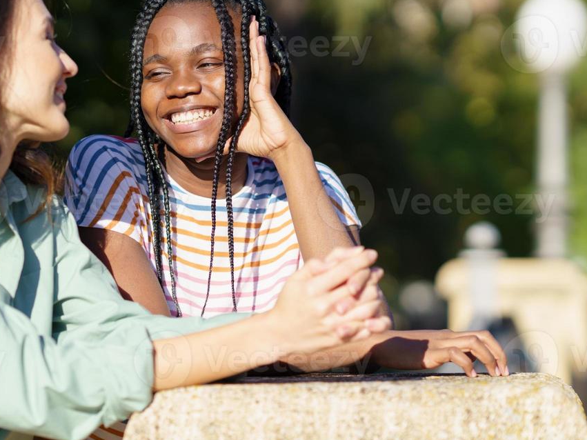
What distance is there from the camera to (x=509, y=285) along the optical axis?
28.3ft

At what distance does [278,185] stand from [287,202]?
18cm

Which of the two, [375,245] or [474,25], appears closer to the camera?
[375,245]

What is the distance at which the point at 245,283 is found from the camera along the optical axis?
2714mm

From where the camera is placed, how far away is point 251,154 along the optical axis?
281 centimetres

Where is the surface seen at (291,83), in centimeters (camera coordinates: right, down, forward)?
(-1, -34, 315)

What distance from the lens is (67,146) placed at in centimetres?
654

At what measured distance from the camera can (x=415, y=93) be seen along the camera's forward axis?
19974 millimetres

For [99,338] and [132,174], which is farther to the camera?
[132,174]

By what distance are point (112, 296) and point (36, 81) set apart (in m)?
0.39

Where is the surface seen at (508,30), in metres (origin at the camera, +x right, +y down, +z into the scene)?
(4.03, -3.57, 23.94)

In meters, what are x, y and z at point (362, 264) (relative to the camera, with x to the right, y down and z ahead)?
(0.10, 0.07, 1.90)

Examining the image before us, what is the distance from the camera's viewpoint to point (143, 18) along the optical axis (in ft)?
9.73

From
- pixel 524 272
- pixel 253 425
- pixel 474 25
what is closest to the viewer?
pixel 253 425

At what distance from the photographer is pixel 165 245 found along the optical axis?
2.72 meters

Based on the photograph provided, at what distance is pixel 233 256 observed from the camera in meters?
2.71

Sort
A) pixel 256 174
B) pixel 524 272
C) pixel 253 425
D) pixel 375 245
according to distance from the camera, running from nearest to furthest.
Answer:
pixel 253 425 → pixel 256 174 → pixel 524 272 → pixel 375 245

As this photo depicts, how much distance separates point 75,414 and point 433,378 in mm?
643

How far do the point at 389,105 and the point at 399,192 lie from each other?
1.34m

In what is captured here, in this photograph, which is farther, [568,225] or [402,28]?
[402,28]

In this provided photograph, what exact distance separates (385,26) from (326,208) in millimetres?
17251

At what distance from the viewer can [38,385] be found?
180 centimetres

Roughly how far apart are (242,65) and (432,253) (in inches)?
709
